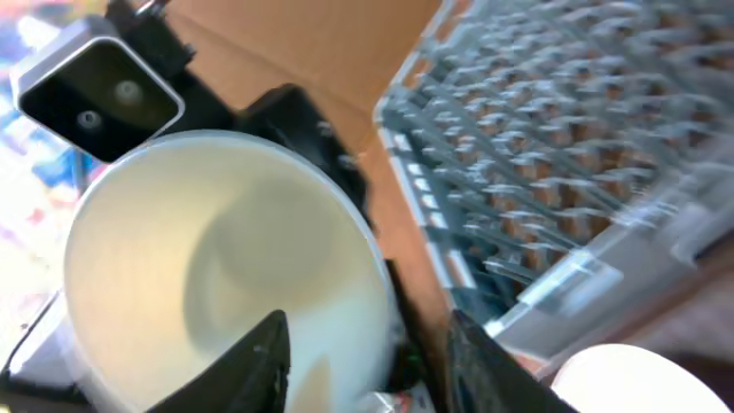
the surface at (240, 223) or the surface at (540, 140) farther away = the surface at (540, 140)
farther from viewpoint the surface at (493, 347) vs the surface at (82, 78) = the surface at (82, 78)
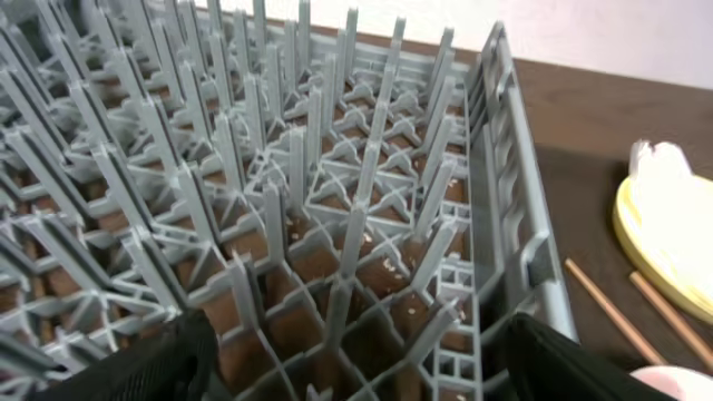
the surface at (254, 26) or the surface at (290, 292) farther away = the surface at (254, 26)
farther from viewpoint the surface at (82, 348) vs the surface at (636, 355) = the surface at (636, 355)
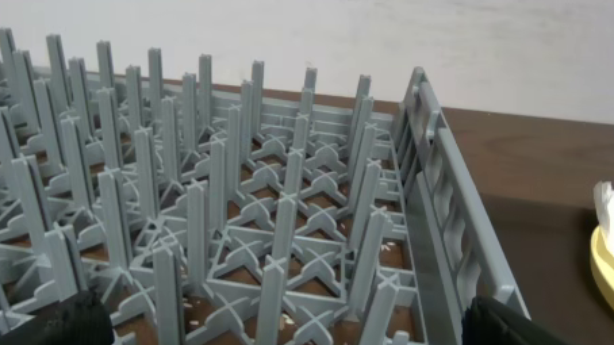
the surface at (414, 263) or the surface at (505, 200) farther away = the surface at (505, 200)
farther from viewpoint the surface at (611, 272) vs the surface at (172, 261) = the surface at (611, 272)
